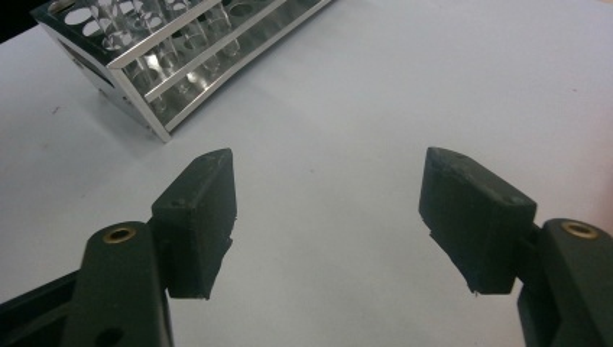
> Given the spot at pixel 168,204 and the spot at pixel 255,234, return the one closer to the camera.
The spot at pixel 168,204
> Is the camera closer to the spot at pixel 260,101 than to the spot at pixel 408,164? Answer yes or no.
No
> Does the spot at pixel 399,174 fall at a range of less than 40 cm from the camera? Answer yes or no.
Yes
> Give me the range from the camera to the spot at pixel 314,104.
24.3 cm
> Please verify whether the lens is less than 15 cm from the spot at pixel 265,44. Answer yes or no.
No
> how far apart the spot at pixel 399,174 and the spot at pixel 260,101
12.2 cm
